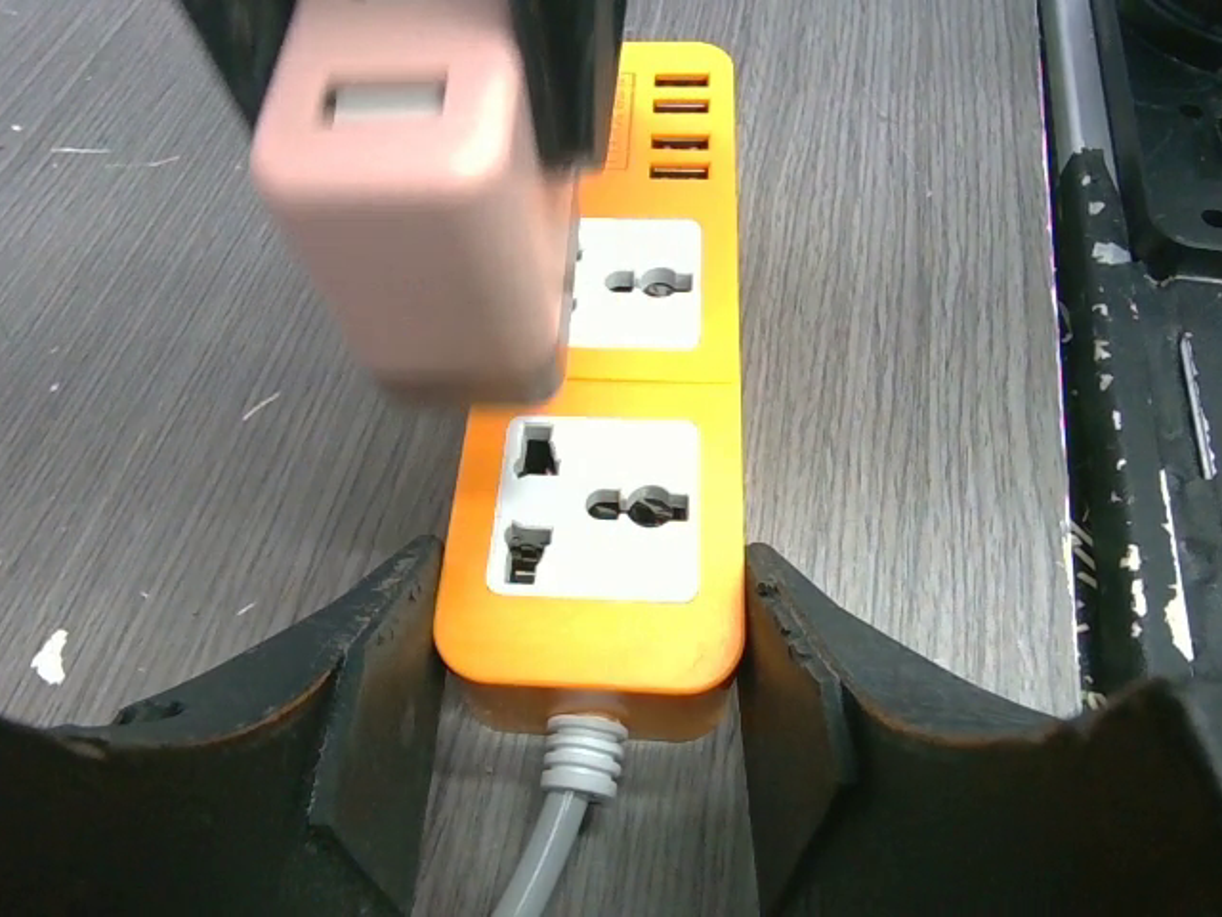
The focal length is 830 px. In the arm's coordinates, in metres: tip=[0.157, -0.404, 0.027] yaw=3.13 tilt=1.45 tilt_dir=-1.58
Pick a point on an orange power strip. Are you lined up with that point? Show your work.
Orange power strip: at (587, 621)
Spot straight below the gripper: (587, 562)
Offset right in the image ≈ 0.001 m
Offset up in the image ≈ -0.019 m
Image right, in the arm's axes = (cos(yaw), sin(yaw)) = (cos(3.13), sin(3.13)) = (-1.000, 0.012)
Image up, in the arm's axes = (-sin(yaw), cos(yaw)) = (-0.012, -1.000)
Move = offset right × image right + offset up × image up = 0.001 × (-1.000, 0.012) + (-0.019) × (-0.012, -1.000) = (-0.001, 0.019) m
Goal = tip + move = (0.157, -0.404) + (-0.001, 0.019) = (0.156, -0.385) m
Length of the move = √((-0.001)² + 0.019²) = 0.019 m
Lined up (within 0.02 m)? 0.019 < 0.02, so yes
